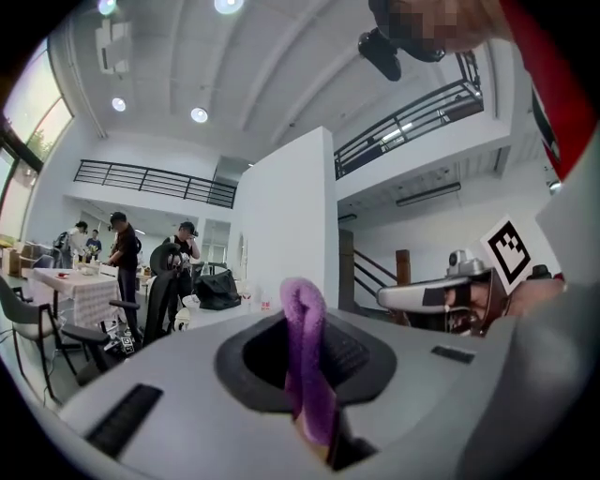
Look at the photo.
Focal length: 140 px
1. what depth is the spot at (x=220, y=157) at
About 3.895 m.
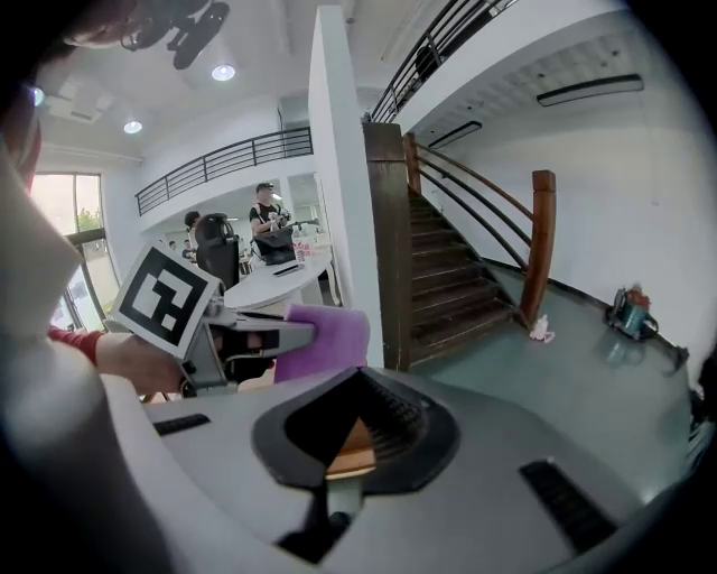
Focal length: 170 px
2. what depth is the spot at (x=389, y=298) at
About 0.667 m.
